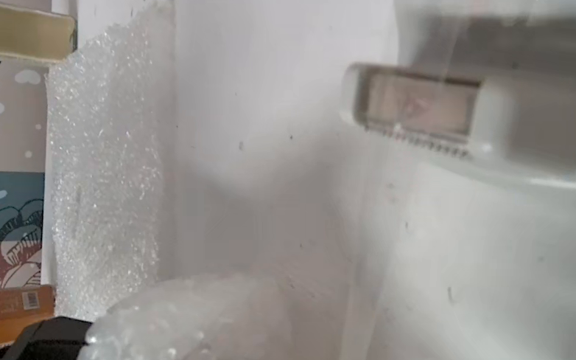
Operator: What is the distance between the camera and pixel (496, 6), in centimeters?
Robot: around 8.4cm
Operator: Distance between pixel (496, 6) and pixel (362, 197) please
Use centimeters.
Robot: around 7.3cm
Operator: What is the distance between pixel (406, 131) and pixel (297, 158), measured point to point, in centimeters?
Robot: around 9.3cm
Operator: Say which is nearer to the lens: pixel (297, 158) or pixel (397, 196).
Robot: pixel (397, 196)
